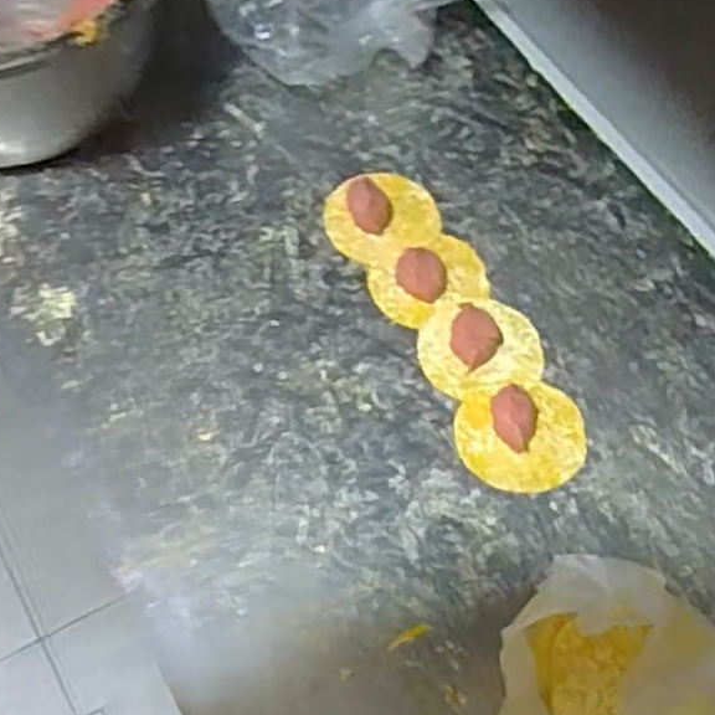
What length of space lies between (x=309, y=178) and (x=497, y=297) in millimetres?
175

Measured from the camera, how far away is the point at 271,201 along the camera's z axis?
67.2 cm

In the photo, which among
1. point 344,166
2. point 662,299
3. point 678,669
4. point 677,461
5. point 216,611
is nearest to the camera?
point 678,669

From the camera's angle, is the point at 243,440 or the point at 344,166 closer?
the point at 243,440

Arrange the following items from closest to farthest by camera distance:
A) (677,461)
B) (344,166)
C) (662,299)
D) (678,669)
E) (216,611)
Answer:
1. (678,669)
2. (216,611)
3. (677,461)
4. (662,299)
5. (344,166)

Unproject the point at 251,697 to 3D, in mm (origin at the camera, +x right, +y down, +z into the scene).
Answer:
(-61, 195, 473)

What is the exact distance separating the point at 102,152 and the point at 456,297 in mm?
297

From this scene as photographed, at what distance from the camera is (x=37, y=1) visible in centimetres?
77.0

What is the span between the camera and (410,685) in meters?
0.482

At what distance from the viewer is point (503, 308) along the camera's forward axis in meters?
0.619

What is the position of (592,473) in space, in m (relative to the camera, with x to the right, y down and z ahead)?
(0.153, 0.076, 0.554)

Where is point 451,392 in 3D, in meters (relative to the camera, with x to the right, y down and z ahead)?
(0.063, 0.025, 0.585)

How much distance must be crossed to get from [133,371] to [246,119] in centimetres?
23.7

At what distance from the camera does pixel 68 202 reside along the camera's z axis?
661mm

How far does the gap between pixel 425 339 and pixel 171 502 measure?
20.5 centimetres

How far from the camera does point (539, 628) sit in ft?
1.420

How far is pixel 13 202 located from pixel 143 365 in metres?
0.178

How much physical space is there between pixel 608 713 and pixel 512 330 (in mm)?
274

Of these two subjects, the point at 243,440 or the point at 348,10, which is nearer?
the point at 243,440

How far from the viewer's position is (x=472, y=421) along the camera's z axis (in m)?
0.570

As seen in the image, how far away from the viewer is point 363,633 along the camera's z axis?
49.6 centimetres

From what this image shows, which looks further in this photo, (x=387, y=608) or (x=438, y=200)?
(x=438, y=200)

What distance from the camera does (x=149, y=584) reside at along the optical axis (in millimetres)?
505
